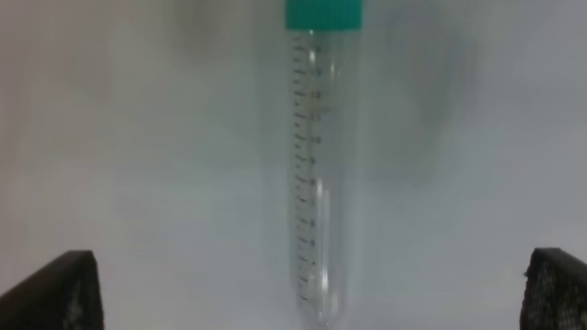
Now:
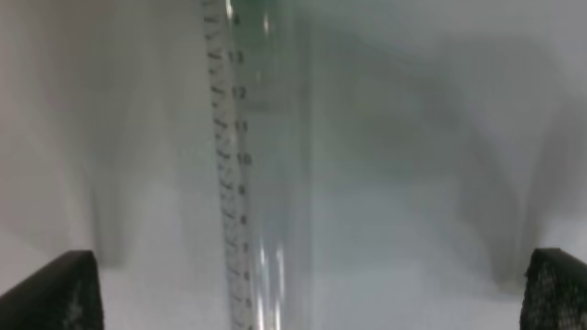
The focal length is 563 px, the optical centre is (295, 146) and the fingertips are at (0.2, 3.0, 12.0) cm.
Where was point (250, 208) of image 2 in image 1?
[318, 174]
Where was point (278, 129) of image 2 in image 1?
[341, 120]
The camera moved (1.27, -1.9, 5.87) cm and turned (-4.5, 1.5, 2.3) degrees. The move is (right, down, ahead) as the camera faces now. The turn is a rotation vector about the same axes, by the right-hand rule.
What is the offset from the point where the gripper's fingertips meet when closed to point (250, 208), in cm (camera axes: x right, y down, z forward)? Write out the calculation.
Match in image 1: (318, 174)
Lens distortion: small
With the camera's turn undone = (318, 174) rotated by (4.5, -1.5, -2.3) degrees = (303, 129)
Parallax in y = 129 - 208 = -79 px
Pixels from centre = 129 - 146 = -17 px
Depth = (focal length * move down - pixels from centre * move ahead) / parallax = (563 * (-1.9) - (-17) * 5.87) / (-79) = (-1069.7 - (-99.79)) / (-79) = -969.91 / (-79) = 12.3 cm
Right of the camera = (x - centre x) * depth / focal length = (250 - 295) * 12.3 / 563 = -1.0 cm
Down from the camera = (y - centre y) * depth / focal length = (208 - 146) * 12.3 / 563 = 1.4 cm
Offset = (right, down, depth) - fingertips = (-1.0, 1.4, 12.3) - (0.2, 3.0, 12.0) = (-1.2, -1.6, 0.3) cm
Would closing now pinch that exact spot? maybe
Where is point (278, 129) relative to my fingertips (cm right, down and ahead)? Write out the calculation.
Match in image 1: (341, 120)
Lens distortion: small
With the camera's turn undone = (341, 120) rotated by (4.5, -1.5, -2.3) degrees = (324, 74)
Parallax in y = 74 - 129 = -55 px
Pixels from centre = 74 - 146 = -72 px
Depth = (focal length * move down - pixels from centre * move ahead) / parallax = (563 * (-1.9) - (-72) * 5.87) / (-55) = (-1069.7 - (-422.64)) / (-55) = -647.06 / (-55) = 11.8 cm
Right of the camera = (x - centre x) * depth / focal length = (278 - 295) * 11.8 / 563 = -0.4 cm
Down from the camera = (y - centre y) * depth / focal length = (129 - 146) * 11.8 / 563 = -0.4 cm
Offset = (right, down, depth) - fingertips = (-0.4, -0.4, 11.8) - (0.2, 3.0, 12.0) = (-0.6, -3.4, -0.2) cm
Would closing now pinch that exact spot? no
